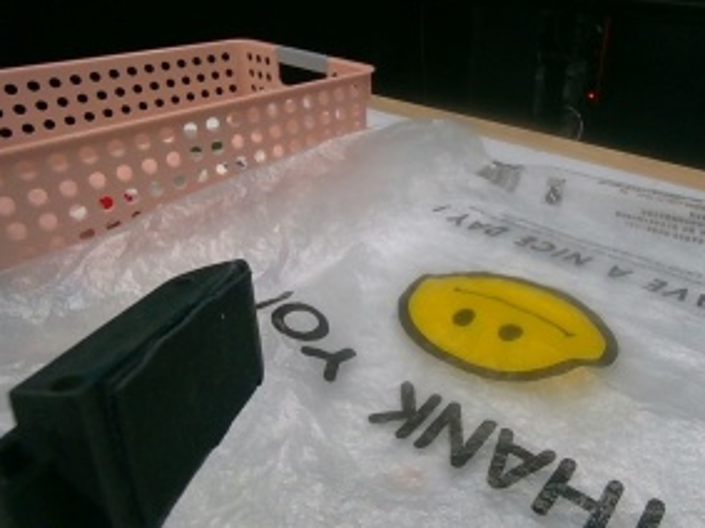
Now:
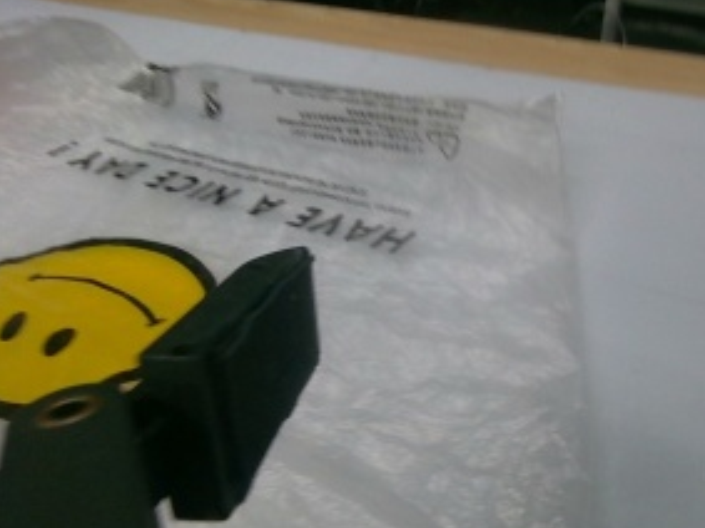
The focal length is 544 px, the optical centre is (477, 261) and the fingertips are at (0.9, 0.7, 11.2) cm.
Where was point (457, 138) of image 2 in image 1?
out of view
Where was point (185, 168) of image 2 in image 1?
[540, 236]
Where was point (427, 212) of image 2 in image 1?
out of view
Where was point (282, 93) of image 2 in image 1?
[629, 194]
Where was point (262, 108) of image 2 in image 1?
[603, 203]
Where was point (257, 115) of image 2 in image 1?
[596, 208]
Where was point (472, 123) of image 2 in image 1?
out of view
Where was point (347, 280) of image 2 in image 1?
out of view
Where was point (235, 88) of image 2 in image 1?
[579, 186]
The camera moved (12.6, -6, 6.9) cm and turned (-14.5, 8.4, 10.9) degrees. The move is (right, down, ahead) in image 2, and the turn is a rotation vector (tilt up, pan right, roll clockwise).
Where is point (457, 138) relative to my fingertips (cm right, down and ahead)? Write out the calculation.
Same point in image 1: out of view, so can't triangulate
Depth by eye ≈ 23.8 cm
Right of the camera = (x − centre x) × depth / focal length = (457 − 477) × 23.8 / 544 = -0.9 cm
Down from the camera = (y − centre y) × depth / focal length = (138 − 261) × 23.8 / 544 = -5.4 cm
Offset = (right, down, depth) − fingertips = (-0.9, -5.4, 23.8) − (0.9, 0.7, 11.2) = (-1.8, -6.1, 12.6) cm
Between the fingers? no
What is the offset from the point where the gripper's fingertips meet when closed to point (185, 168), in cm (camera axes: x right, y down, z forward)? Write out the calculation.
Same point in image 1: (540, 236)
Lens distortion: small
Corrected for the turn = (540, 236) rotated by (14.5, -8.4, -10.9) degrees = (441, 90)
Shift in x = 441 − 185 = 256 px
Pixels from centre = 441 − 477 = -36 px
Depth = (focal length × move right − pixels from centre × move ahead) / shift = (544 × 12.6 − (-36) × 6.9) / 256 = (6854.4 − (-248.4)) / 256 = 7102.8 / 256 = 27.7 cm
Right of the camera = (x − centre x) × depth / focal length = (185 − 477) × 27.7 / 544 = -14.9 cm
Down from the camera = (y − centre y) × depth / focal length = (168 − 261) × 27.7 / 544 = -4.7 cm
Offset = (right, down, depth) − fingertips = (-14.9, -4.7, 27.7) − (0.9, 0.7, 11.2) = (-15.8, -5.4, 16.5) cm
Between the fingers? no
